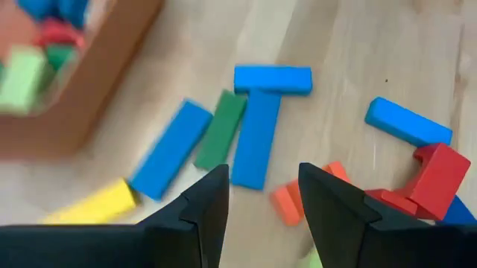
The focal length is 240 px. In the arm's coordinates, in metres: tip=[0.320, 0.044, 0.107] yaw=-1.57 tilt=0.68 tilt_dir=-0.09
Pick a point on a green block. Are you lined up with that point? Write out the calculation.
Green block: at (220, 128)
Where the gripper would land, going straight down: (243, 198)
Offset right in the picture: about -0.021 m
Offset up in the picture: about 0.061 m
Picture right, in the arm's axes = (cos(yaw), sin(yaw)) = (cos(-1.57), sin(-1.57)) = (0.001, -1.000)
Picture up, in the arm's axes = (-sin(yaw), cos(yaw)) = (1.000, 0.001)
Move = offset right * picture right + offset up * picture up = -0.021 * (0.001, -1.000) + 0.061 * (1.000, 0.001) = (0.061, 0.021) m
Target = tip + move = (0.320, 0.044) + (0.061, 0.021) = (0.381, 0.065) m
Length of the move = sqrt(0.061^2 + 0.021^2) = 0.065 m
Lined up (within 0.02 m)? 0.065 >= 0.02, so no
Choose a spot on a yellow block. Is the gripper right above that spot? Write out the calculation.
Yellow block: at (89, 205)
Where the gripper would land, going straight down: (243, 198)
Offset right in the picture: about -0.128 m
Offset up in the picture: about -0.007 m
Picture right, in the arm's axes = (cos(yaw), sin(yaw)) = (cos(-1.57), sin(-1.57)) = (0.001, -1.000)
Picture up, in the arm's axes = (-sin(yaw), cos(yaw)) = (1.000, 0.001)
Move = offset right * picture right + offset up * picture up = -0.128 * (0.001, -1.000) + (-0.007) * (1.000, 0.001) = (-0.007, 0.128) m
Target = tip + move = (0.320, 0.044) + (-0.007, 0.128) = (0.313, 0.172) m
Length of the move = sqrt((-0.007)^2 + 0.128^2) = 0.128 m
Lined up (within 0.02 m)? 0.128 >= 0.02, so no
